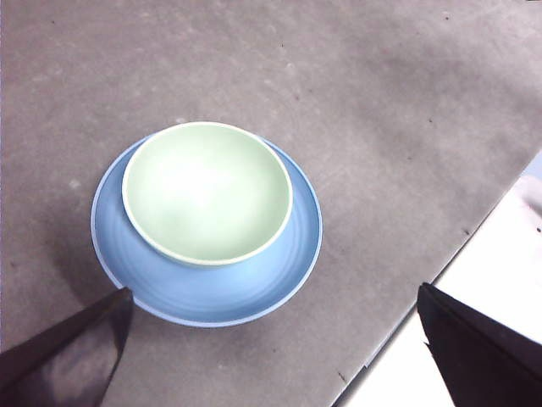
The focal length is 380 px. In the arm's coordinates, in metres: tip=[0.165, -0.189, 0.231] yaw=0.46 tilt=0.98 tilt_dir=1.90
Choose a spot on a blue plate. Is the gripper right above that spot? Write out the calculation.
Blue plate: at (232, 294)
Where the gripper would land: (226, 401)
Gap right in the image ≈ -0.002 m
Gap up in the image ≈ 0.080 m
Image right, in the arm's axes = (cos(yaw), sin(yaw)) = (cos(0.46), sin(0.46)) = (0.896, 0.444)
Image up, in the arm's axes = (-sin(yaw), cos(yaw)) = (-0.444, 0.896)
Move = gap right · image right + gap up · image up = -0.002 · (0.896, 0.444) + 0.080 · (-0.444, 0.896) = (-0.037, 0.071) m
Target = tip + move = (0.165, -0.189) + (-0.037, 0.071) = (0.128, -0.118) m
Length of the move = √((-0.037)² + 0.071²) = 0.080 m
Lined up (within 0.02 m)? 0.080 ≥ 0.02, so no
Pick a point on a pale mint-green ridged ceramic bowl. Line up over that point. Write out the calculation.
Pale mint-green ridged ceramic bowl: at (207, 195)
Where the gripper would land: (226, 401)
Gap right in the image ≈ -0.033 m
Gap up in the image ≈ 0.176 m
Image right, in the arm's axes = (cos(yaw), sin(yaw)) = (cos(0.46), sin(0.46)) = (0.896, 0.444)
Image up, in the arm's axes = (-sin(yaw), cos(yaw)) = (-0.444, 0.896)
Move = gap right · image right + gap up · image up = -0.033 · (0.896, 0.444) + 0.176 · (-0.444, 0.896) = (-0.108, 0.143) m
Target = tip + move = (0.165, -0.189) + (-0.108, 0.143) = (0.057, -0.046) m
Length of the move = √((-0.108)² + 0.143²) = 0.179 m
Already lined up (within 0.02 m)? 0.179 ≥ 0.02, so no
